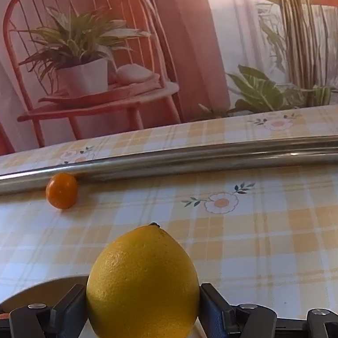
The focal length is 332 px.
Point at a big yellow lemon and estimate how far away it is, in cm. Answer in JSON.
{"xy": [143, 294], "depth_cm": 11.8}
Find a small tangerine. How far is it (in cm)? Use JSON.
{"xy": [61, 191], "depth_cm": 34.7}
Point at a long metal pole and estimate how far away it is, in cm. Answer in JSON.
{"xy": [247, 159], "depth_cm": 30.7}
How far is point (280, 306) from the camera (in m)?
0.20
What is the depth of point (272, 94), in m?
0.64
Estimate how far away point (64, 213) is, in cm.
35.5
